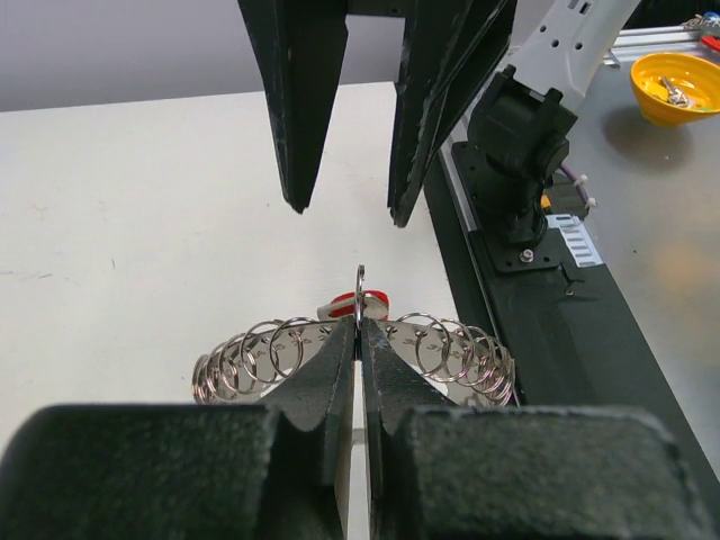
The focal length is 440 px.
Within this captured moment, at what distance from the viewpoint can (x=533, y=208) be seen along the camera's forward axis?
47.6 centimetres

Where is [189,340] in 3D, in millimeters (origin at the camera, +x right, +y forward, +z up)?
(-163, 414, -59)

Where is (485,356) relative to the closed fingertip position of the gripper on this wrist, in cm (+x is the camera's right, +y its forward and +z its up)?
(5.0, 2.4, -1.4)

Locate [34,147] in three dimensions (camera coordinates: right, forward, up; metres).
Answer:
(-0.428, 0.567, 0.168)

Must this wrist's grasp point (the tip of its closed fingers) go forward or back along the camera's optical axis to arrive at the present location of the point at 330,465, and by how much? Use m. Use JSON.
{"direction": "back", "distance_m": 0.100}

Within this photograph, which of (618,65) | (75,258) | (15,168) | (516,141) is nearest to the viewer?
(516,141)

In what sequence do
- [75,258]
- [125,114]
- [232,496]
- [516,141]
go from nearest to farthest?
[232,496], [516,141], [75,258], [125,114]

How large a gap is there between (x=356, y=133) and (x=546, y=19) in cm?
27.4

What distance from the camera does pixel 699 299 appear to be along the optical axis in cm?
43.3

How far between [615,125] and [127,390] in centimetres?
65.0

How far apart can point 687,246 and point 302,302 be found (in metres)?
0.415

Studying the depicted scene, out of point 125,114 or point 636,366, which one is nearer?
point 636,366

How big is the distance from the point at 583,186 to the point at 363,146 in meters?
0.270

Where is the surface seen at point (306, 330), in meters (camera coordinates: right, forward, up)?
(-0.021, 0.161, -0.019)

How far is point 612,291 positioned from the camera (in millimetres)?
436

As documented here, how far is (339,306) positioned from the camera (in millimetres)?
164

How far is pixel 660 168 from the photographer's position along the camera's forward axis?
534mm

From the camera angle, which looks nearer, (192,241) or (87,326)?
(87,326)

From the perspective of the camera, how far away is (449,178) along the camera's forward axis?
53.0cm

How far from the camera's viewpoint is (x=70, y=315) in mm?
429

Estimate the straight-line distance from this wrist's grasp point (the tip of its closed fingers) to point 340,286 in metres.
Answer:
0.298

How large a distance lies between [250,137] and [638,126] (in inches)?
20.16

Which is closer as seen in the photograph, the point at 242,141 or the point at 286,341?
the point at 286,341

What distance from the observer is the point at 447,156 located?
0.545 meters

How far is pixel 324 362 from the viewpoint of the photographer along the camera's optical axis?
0.336 feet

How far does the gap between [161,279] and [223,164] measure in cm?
17.3

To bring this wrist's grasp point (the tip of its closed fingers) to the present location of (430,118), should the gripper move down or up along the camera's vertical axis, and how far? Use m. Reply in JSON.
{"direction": "up", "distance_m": 0.063}
